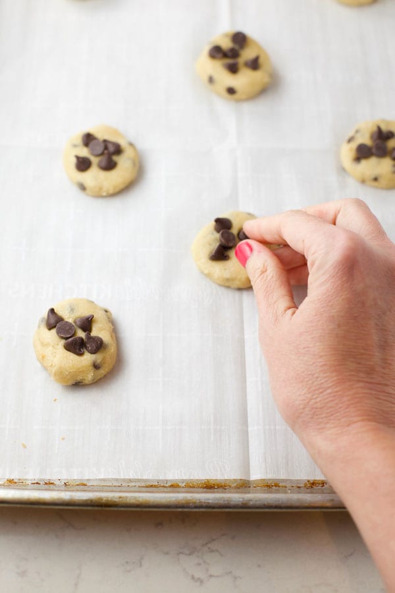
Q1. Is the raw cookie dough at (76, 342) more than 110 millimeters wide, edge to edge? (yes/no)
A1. No

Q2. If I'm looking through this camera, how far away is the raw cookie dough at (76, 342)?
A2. 505 millimeters

